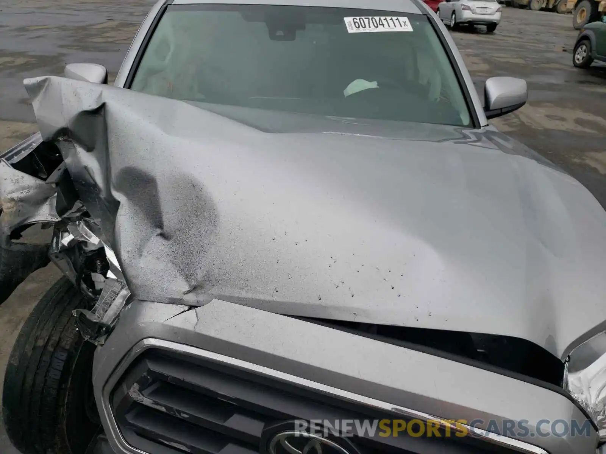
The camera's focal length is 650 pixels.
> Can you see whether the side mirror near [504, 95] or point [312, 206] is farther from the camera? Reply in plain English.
Between the side mirror near [504, 95] and point [312, 206], the greater distance from the camera belongs to the side mirror near [504, 95].
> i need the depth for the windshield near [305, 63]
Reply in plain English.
The windshield near [305, 63] has a depth from the camera of 2.79 metres.
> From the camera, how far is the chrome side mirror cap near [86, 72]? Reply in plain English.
The range from the camera to the chrome side mirror cap near [86, 72] is 2.78 metres.
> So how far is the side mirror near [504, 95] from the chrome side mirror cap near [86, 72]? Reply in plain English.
The direct distance between the side mirror near [504, 95] and the chrome side mirror cap near [86, 72] works out to 1.83 metres.
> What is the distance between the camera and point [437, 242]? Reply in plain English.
From the lens, point [437, 242] is about 1.84 metres away.
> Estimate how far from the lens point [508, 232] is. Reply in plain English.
From the lens, point [508, 232] is about 1.92 metres away.
